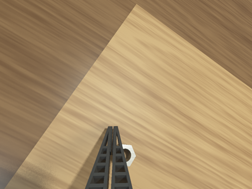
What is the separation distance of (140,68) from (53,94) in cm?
10.2

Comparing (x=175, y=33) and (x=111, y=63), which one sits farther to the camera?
(x=175, y=33)

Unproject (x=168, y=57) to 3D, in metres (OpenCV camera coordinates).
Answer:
(0.058, -0.050, 0.213)

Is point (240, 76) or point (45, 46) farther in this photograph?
point (240, 76)

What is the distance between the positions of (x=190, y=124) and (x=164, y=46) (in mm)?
109

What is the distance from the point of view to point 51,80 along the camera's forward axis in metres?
0.159

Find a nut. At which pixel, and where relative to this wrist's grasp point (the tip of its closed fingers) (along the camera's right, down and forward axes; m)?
(129,154), offset (0.017, 0.026, -0.002)

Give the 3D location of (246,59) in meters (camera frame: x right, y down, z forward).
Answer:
(0.202, -0.058, 0.265)

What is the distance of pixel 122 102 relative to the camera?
0.577 ft

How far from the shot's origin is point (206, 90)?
0.719 feet

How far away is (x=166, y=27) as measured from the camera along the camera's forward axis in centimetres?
22.6

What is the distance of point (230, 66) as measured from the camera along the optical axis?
0.248 meters

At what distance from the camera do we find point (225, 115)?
218 millimetres

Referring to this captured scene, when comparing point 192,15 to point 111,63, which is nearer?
point 111,63

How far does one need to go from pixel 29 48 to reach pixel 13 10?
0.045m

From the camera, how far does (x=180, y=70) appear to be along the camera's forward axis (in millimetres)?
214

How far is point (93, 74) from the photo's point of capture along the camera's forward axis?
0.174 meters

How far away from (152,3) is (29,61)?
0.181 m
